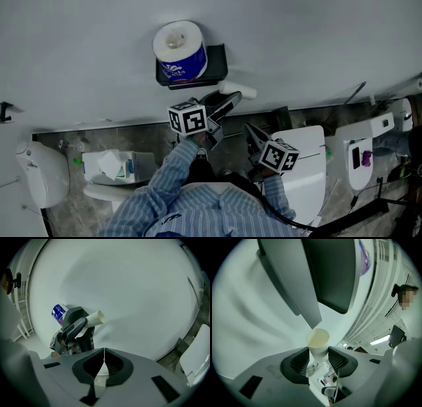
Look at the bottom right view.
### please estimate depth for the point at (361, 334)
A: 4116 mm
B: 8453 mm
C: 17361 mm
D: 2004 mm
D

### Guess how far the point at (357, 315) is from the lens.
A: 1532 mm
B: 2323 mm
A

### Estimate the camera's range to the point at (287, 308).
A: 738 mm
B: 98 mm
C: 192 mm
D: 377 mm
B

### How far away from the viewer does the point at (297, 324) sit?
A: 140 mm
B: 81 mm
A

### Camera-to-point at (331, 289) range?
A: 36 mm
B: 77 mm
B

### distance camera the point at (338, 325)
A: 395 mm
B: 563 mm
A

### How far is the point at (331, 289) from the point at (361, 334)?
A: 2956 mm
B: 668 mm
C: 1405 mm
A

